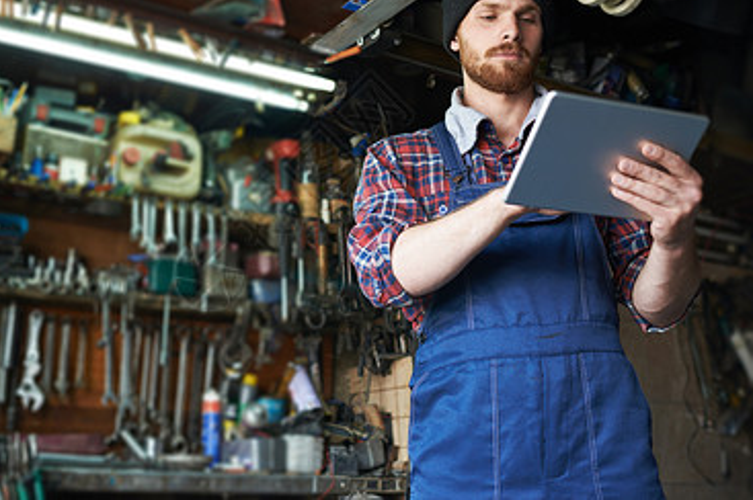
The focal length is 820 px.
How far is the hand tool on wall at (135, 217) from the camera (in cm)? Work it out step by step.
Edge pixels: (136, 194), (135, 241)
Physical size parallel to the image plane ≈ 19.3 cm
Size in pixels = √((136 − 135)² + (241 − 194)²) = 47 px
Distance from the camera = focal length × physical size / size in pixels = 820 × 19.3 / 47 = 336.7 cm
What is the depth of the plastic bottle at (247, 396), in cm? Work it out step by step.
Edge pixels: (248, 372), (240, 420)
Physical size parallel to the image plane ≈ 20.7 cm
Size in pixels = √((248 − 240)² + (420 − 372)²) = 49 px
Distance from the camera = focal length × physical size / size in pixels = 820 × 20.7 / 49 = 346.4 cm
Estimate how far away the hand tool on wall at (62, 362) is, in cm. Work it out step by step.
Edge pixels: (65, 319), (60, 396)
Physical size parallel to the image plane ≈ 31.8 cm
Size in pixels = √((65 − 60)² + (396 − 319)²) = 77 px
Distance from the camera = focal length × physical size / size in pixels = 820 × 31.8 / 77 = 338.6 cm
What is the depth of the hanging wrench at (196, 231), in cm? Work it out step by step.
Edge pixels: (196, 202), (195, 260)
Physical size parallel to the image plane ≈ 24.3 cm
Size in pixels = √((196 − 195)² + (260 − 202)²) = 58 px
Distance from the camera = focal length × physical size / size in pixels = 820 × 24.3 / 58 = 343.6 cm
